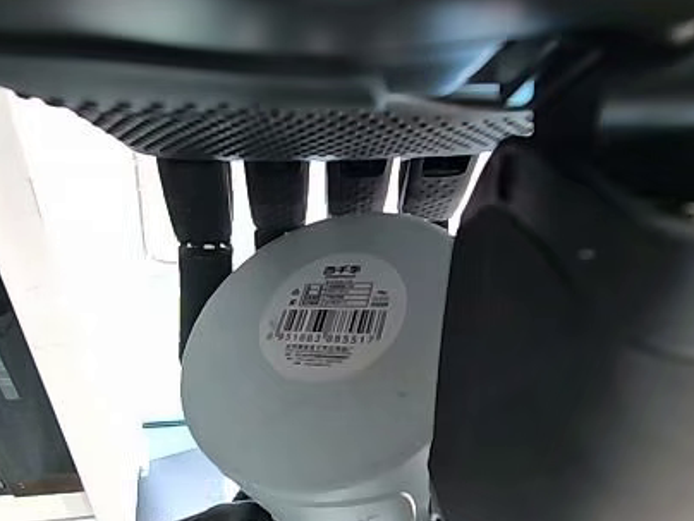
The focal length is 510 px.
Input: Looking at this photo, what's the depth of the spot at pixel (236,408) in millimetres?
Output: 106
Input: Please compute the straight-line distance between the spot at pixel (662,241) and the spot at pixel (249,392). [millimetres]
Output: 85
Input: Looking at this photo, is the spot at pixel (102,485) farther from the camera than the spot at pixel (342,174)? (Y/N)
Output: Y
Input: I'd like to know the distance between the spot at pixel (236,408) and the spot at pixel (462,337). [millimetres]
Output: 62
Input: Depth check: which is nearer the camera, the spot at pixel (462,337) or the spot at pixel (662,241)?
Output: spot at pixel (662,241)
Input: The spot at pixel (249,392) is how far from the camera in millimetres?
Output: 107
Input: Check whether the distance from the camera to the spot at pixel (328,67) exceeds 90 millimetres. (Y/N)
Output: N
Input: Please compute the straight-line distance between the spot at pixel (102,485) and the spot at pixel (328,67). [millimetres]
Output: 687
